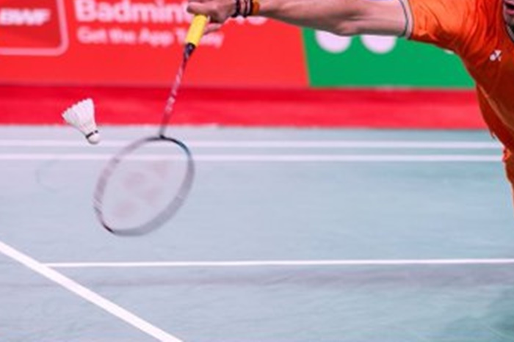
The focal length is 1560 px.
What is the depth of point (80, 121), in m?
4.840
